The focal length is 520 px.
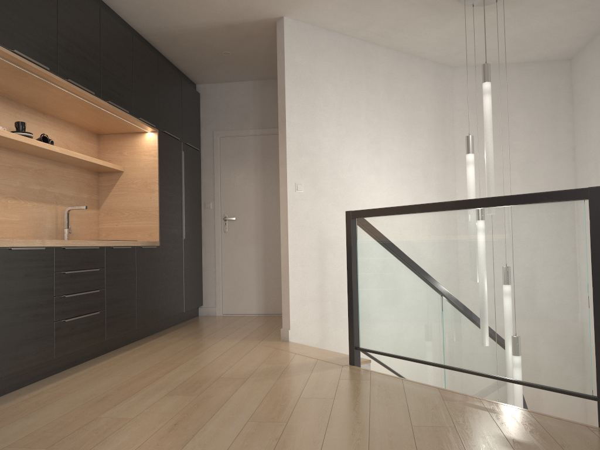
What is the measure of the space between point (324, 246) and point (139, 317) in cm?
167

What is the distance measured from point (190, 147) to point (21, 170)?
2.10 m

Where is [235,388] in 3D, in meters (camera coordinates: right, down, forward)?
(-0.35, 0.90, 2.87)

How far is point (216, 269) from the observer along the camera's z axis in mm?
5983

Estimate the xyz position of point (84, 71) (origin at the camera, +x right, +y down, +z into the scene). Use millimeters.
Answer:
(-1506, -1076, 3634)

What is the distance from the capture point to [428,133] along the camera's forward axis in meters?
5.40

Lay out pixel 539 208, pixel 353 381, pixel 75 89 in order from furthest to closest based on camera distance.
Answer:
pixel 75 89, pixel 353 381, pixel 539 208

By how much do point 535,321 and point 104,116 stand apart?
11.6ft

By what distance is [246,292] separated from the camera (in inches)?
234

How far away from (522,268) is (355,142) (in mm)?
2566

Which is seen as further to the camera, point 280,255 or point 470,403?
point 280,255

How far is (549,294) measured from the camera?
2.35m

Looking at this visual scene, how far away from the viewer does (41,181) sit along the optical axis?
13.4 feet

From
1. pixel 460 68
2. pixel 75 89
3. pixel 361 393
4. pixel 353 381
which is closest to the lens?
pixel 361 393

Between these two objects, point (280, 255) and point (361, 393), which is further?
point (280, 255)

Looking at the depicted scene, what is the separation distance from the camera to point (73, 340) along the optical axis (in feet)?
11.2

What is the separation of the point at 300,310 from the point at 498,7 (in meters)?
2.98

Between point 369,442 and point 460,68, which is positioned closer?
point 369,442

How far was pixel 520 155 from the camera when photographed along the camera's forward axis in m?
5.57

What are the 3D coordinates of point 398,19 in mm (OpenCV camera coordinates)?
(839, -1761, 4443)

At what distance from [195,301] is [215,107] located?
2247 mm

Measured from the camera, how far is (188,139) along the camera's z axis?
18.6 feet

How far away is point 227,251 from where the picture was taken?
235 inches
